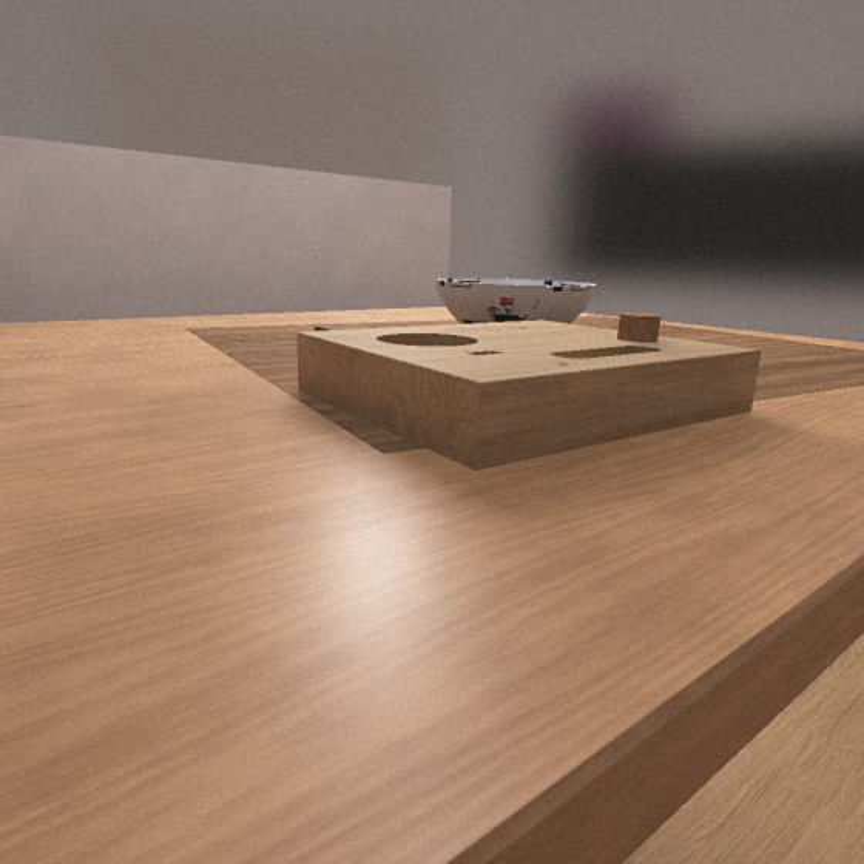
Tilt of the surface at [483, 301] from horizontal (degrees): 64
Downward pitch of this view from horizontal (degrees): 16
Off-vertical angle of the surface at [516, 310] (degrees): 34
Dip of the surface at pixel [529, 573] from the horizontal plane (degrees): 0
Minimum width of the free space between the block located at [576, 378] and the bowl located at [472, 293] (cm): 5.0
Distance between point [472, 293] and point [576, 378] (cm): 27.2
